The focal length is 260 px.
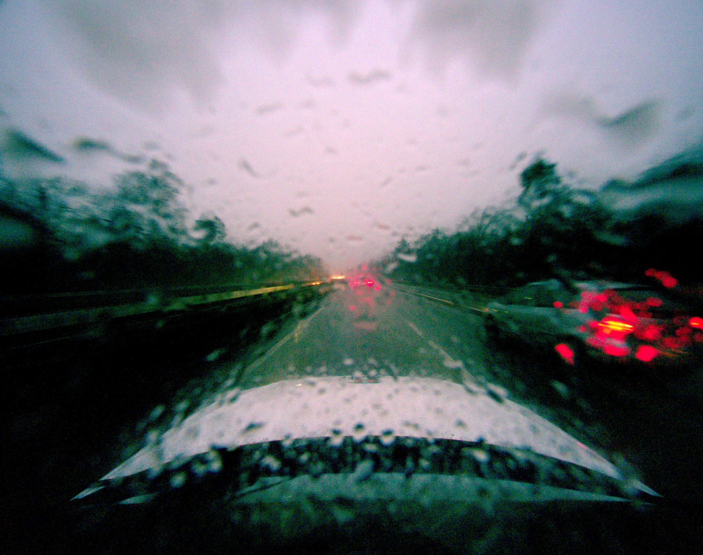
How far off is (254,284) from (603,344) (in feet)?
31.0

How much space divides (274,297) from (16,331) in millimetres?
7591

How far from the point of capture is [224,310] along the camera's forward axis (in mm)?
7125

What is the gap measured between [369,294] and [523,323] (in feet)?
58.2

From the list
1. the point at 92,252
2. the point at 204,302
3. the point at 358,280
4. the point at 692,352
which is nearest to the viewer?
the point at 692,352

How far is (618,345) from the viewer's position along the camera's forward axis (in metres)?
3.27

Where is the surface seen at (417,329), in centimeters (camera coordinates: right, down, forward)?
(177, 153, 765)

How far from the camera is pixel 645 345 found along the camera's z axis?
2.82 m

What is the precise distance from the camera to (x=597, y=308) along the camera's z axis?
3.69 metres

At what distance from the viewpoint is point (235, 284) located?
28.8 ft

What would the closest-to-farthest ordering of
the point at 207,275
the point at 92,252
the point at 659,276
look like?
the point at 659,276, the point at 207,275, the point at 92,252

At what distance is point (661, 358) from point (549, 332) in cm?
171

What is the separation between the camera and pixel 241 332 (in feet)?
21.9

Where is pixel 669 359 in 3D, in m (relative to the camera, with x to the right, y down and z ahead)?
(3.24, 0.85, 2.72)

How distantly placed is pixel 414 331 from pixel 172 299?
233 inches

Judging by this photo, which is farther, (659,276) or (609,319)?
(609,319)

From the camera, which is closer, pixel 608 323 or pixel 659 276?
pixel 659 276

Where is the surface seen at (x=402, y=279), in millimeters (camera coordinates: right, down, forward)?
(10089, 709, 58171)

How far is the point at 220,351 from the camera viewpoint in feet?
17.6

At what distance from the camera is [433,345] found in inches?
237

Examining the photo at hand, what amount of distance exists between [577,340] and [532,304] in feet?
3.51

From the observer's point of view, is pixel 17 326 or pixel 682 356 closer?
pixel 682 356

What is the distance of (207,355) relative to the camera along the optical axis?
4.99m
